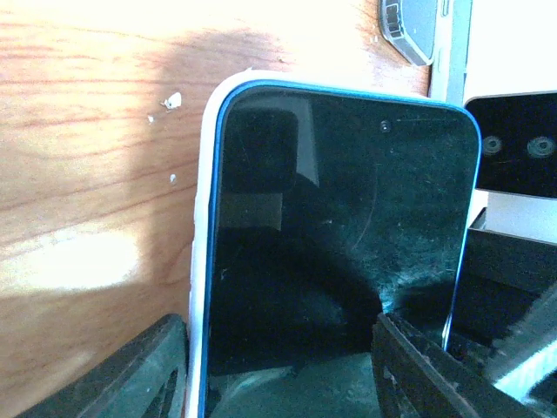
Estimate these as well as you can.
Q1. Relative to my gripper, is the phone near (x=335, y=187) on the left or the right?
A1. right

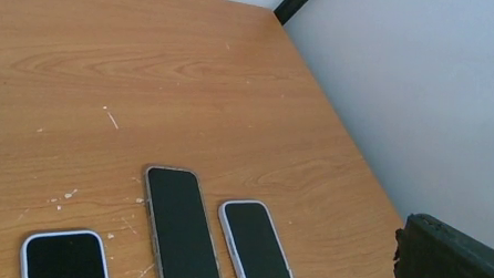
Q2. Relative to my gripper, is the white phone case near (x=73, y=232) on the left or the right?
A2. left

